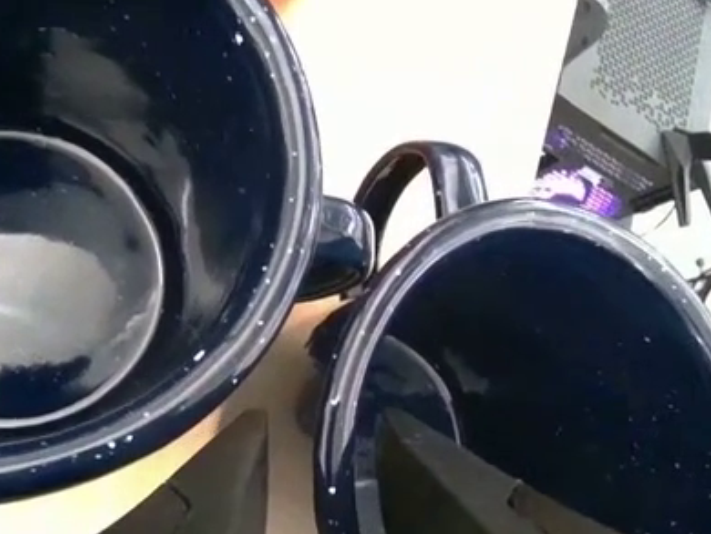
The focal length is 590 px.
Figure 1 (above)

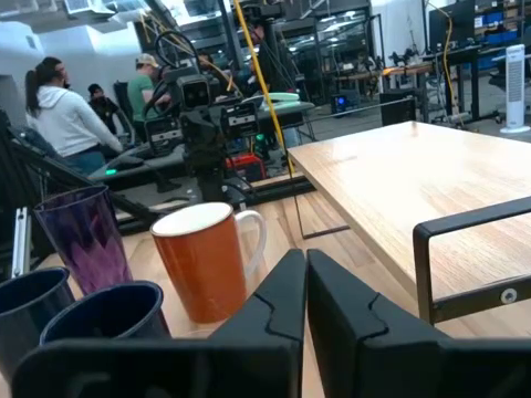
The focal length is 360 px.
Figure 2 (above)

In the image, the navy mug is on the left.
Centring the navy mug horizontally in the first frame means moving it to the left.
